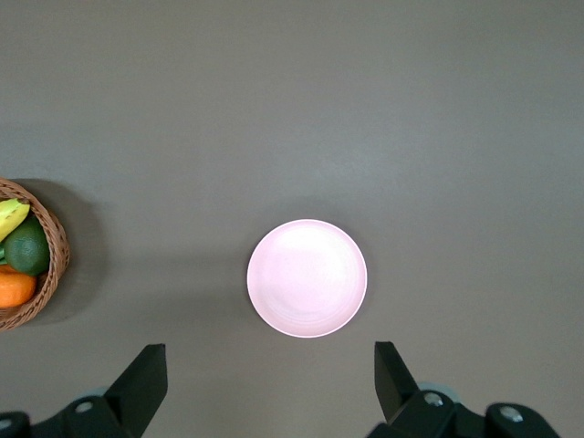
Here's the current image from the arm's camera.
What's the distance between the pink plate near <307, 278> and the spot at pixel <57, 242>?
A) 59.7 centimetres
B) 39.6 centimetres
B) 39.6 centimetres
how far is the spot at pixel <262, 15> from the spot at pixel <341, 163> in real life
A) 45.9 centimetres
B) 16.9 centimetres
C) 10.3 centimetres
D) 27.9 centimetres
D) 27.9 centimetres
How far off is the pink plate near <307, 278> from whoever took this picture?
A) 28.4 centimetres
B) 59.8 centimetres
B) 59.8 centimetres
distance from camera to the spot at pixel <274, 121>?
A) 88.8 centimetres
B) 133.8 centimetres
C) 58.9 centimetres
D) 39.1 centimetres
C) 58.9 centimetres
